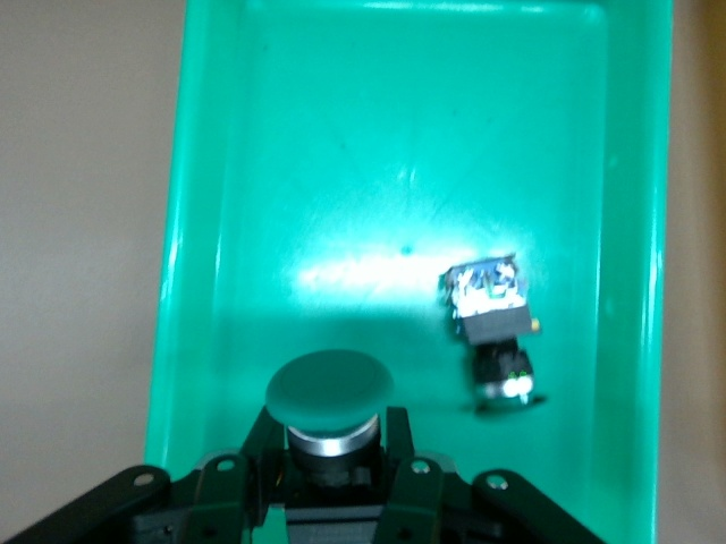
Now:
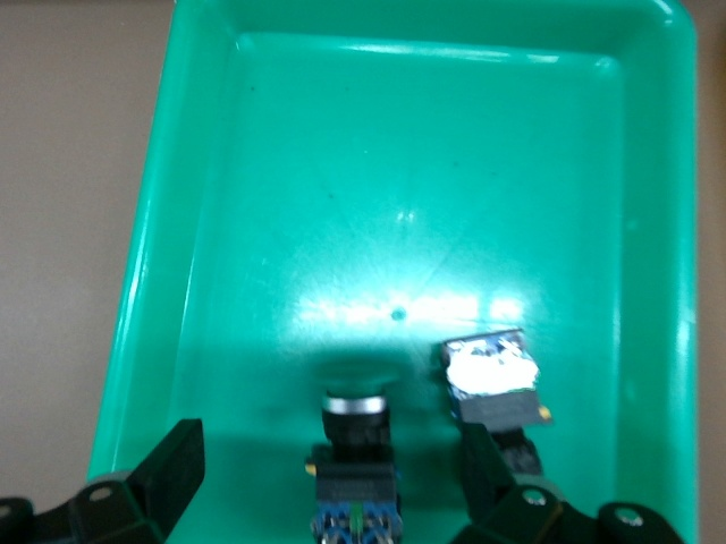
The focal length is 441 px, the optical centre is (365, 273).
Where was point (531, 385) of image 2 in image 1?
[523, 302]
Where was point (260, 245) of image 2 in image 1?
[281, 193]
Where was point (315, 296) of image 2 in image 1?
[334, 236]
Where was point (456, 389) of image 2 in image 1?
[460, 309]
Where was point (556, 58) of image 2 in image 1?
[547, 8]
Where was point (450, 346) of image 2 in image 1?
[454, 272]
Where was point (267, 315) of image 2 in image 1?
[291, 255]
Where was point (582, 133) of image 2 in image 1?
[569, 79]
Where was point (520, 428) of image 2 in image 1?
[514, 337]
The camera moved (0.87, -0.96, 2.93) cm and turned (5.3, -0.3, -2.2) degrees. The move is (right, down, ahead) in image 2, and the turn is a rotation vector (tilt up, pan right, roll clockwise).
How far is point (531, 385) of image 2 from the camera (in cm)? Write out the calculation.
Same point in image 1: (523, 302)
Lens distortion: small
With the camera's turn undone = (523, 302) rotated by (-5.3, 0.3, 2.2) degrees = (525, 350)
Parallax in y = 350 - 385 = -35 px
Pixels from centre = 350 - 273 = 77 px
Depth = (focal length * move down - pixels from centre * move ahead) / parallax = (441 * (-0.96) - 77 * 2.93) / (-35) = (-423.36 - 225.61) / (-35) = -648.97 / (-35) = 18.5 cm
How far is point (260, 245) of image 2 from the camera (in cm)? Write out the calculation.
Same point in image 1: (281, 193)
Lens distortion: small
With the camera's turn undone = (281, 193) rotated by (-5.3, 0.3, 2.2) degrees = (287, 232)
Parallax in x = 287 - 260 = 27 px
Pixels from centre = 287 - 365 = -78 px
Depth = (focal length * move right - pixels from centre * move ahead) / parallax = (441 * 0.87 - (-78) * 2.93) / 27 = (383.67 - (-228.54)) / 27 = 612.21 / 27 = 22.7 cm
